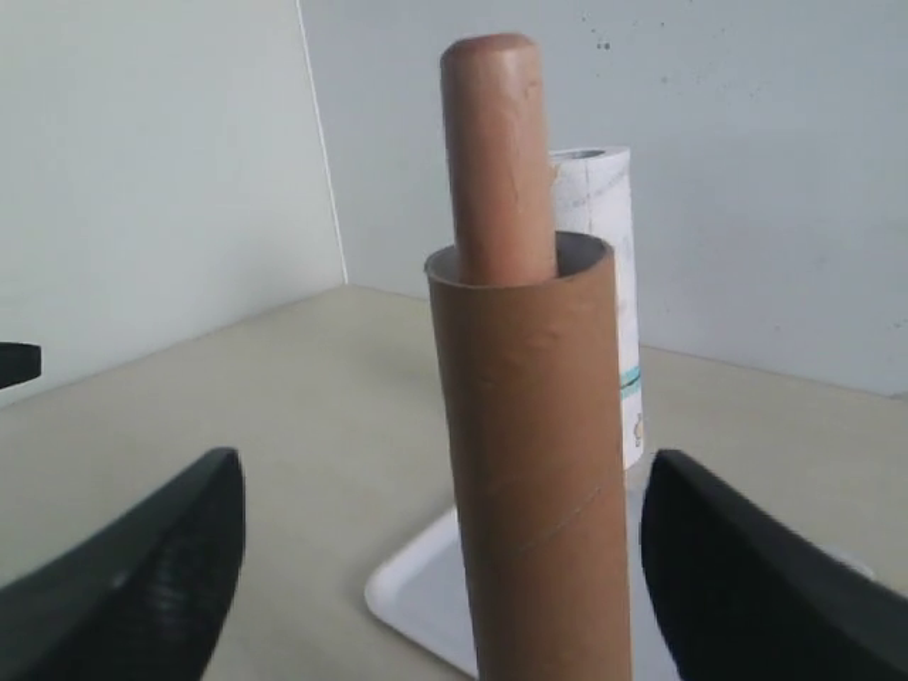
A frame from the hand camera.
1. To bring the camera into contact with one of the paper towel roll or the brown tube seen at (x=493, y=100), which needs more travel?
The paper towel roll.
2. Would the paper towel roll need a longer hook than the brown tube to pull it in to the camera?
Yes.
